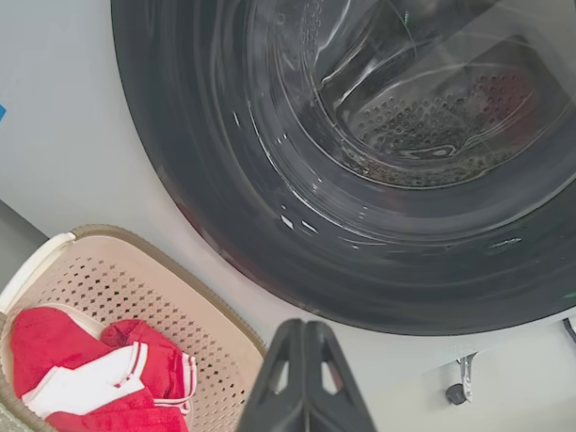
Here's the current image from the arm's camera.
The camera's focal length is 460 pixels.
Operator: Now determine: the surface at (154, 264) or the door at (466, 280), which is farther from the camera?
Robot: I'd go with the surface at (154, 264).
